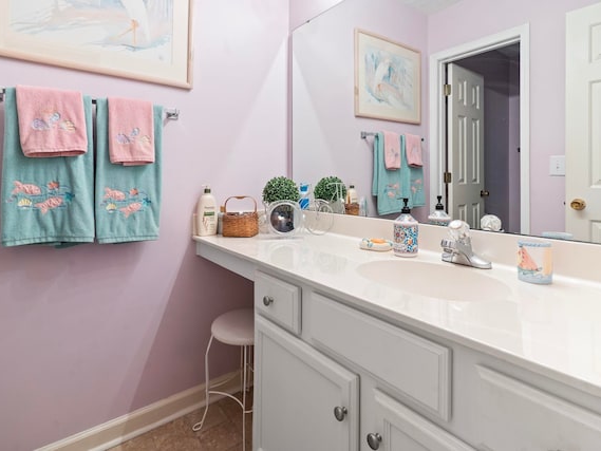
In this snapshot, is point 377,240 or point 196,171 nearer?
point 377,240

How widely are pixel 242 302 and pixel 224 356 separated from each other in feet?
0.91

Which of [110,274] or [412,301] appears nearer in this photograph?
[412,301]

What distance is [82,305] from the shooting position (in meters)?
1.43

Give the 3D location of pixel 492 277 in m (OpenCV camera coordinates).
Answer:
(0.51, 0.14, 0.93)

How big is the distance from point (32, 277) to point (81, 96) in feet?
2.22

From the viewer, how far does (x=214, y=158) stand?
5.58ft

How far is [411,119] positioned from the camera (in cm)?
138

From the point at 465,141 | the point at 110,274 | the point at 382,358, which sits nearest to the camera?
the point at 382,358

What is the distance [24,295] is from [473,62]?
5.77 ft

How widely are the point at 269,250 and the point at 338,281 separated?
0.47m

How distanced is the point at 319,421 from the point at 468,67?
3.92 feet

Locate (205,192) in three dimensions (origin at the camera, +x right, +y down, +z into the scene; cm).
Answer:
(-43, -15, 164)

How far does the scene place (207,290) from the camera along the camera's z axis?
1.73 meters

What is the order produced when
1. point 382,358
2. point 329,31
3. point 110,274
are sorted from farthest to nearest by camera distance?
point 329,31 → point 110,274 → point 382,358

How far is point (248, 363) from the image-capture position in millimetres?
1789

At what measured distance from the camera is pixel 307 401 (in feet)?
3.20

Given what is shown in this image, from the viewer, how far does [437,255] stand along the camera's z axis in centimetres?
121

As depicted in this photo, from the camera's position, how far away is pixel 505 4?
1058mm

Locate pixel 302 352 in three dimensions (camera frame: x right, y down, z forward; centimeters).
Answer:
(1, 35, 98)

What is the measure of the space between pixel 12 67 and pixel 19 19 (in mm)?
166

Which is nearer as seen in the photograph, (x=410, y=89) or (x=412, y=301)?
(x=412, y=301)

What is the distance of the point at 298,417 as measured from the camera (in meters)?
1.02
